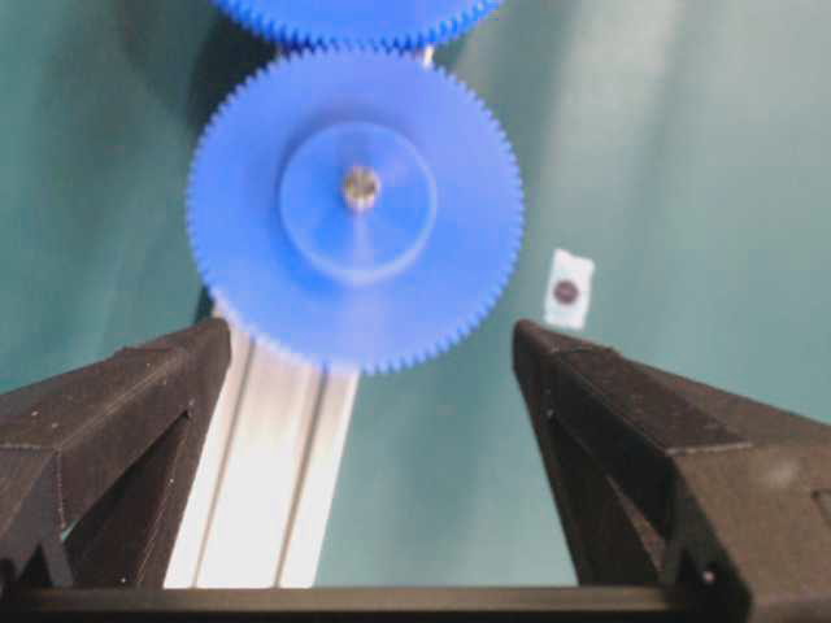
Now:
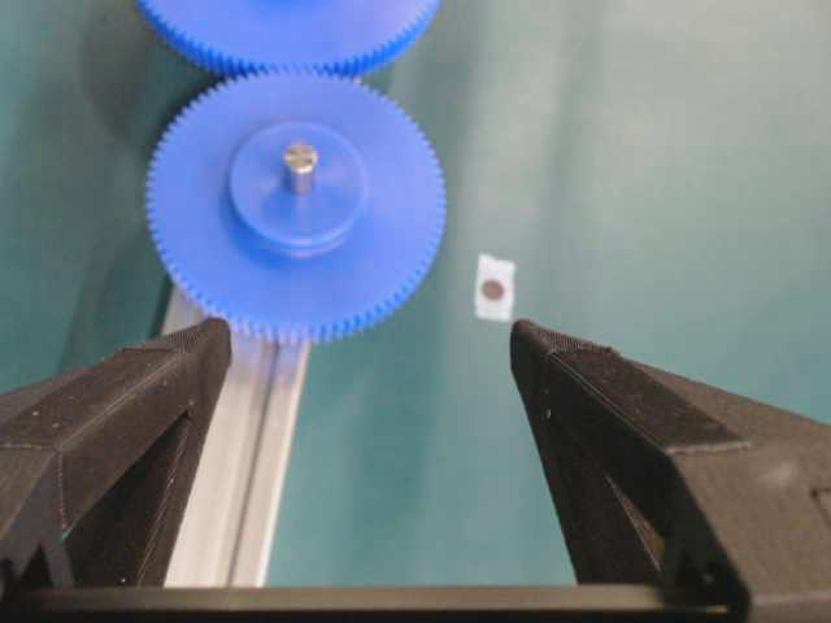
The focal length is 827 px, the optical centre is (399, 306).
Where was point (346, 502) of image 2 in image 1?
[393, 524]
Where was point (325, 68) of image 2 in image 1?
[394, 44]
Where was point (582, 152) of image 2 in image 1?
[682, 128]
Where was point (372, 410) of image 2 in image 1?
[425, 425]
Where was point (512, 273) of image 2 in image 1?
[589, 273]
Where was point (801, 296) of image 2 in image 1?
out of view
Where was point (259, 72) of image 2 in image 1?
[316, 47]
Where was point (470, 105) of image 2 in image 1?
[558, 67]
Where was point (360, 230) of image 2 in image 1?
[424, 252]
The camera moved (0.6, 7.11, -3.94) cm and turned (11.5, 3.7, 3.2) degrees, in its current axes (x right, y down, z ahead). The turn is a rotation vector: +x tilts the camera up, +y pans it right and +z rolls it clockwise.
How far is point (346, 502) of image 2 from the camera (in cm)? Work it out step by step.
Same point in image 1: (393, 524)
Lens distortion: small
Without the rotation = (393, 524) rotated by (-11.5, -3.7, -3.2) degrees = (355, 716)
Parallax in y = 716 - 502 = 214 px
Pixels from centre = 716 - 306 = 410 px
Depth = (focal length · move down - pixels from centre · move ahead) / parallax = (827 · 7.11 - 410 · (-3.94)) / 214 = (5879.97 - (-1615.4)) / 214 = 7495.37 / 214 = 35.0 cm
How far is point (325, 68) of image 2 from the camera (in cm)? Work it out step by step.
Same point in image 1: (394, 44)
Lens distortion: small
Without the rotation = (394, 44) rotated by (-11.5, -3.7, -3.2) degrees = (332, 220)
Parallax in y = 220 - 68 = 152 px
Pixels from centre = 220 - 306 = -86 px
Depth = (focal length · move down - pixels from centre · move ahead) / parallax = (827 · 7.11 - (-86) · (-3.94)) / 152 = (5879.97 - 338.84) / 152 = 5541.13 / 152 = 36.5 cm
